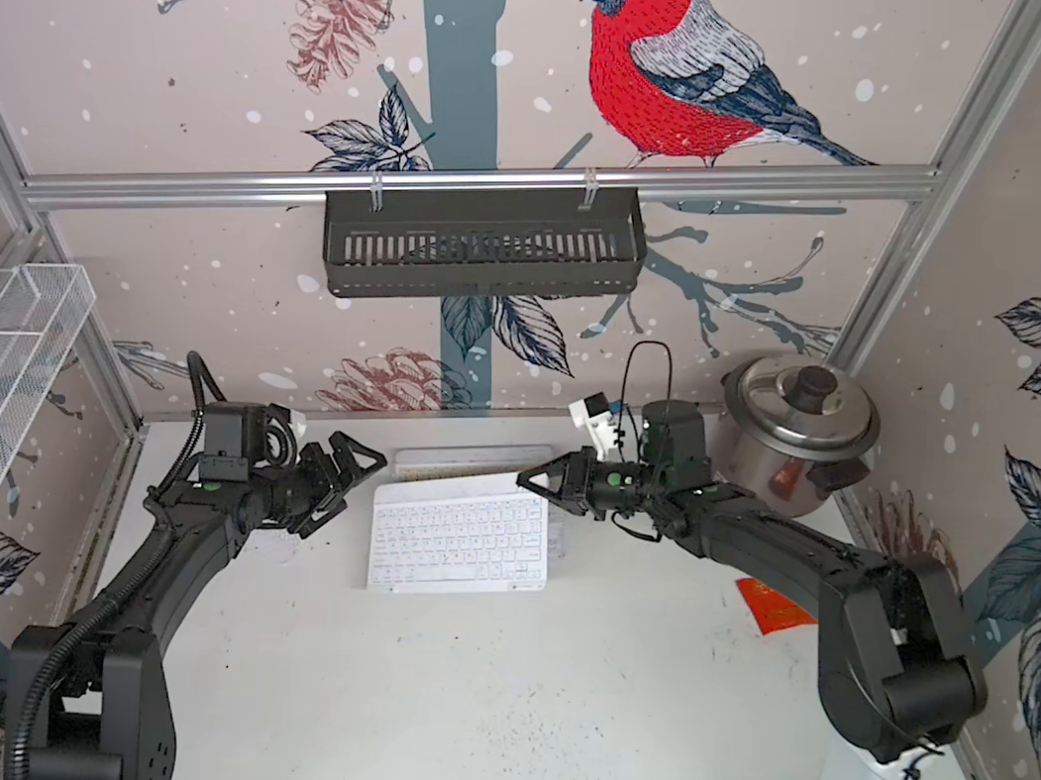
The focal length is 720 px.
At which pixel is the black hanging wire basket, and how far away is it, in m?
(515, 240), 1.078 m
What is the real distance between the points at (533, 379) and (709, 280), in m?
0.315
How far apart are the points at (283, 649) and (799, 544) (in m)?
0.652
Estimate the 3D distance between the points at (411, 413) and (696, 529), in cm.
66.1
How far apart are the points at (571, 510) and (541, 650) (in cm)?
21.6
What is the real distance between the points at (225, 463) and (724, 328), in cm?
83.6
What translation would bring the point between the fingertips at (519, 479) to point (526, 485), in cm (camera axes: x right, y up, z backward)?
0.7, -0.7, 1.5
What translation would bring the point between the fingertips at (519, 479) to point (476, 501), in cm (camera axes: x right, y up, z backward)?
-5.3, -2.8, -0.9
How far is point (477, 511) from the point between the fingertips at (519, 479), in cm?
6.7
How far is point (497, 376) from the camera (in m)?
1.232
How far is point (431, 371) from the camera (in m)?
1.220
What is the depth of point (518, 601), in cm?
100.8
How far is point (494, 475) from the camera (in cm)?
90.1
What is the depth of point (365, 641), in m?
0.969
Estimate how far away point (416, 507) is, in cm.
95.5
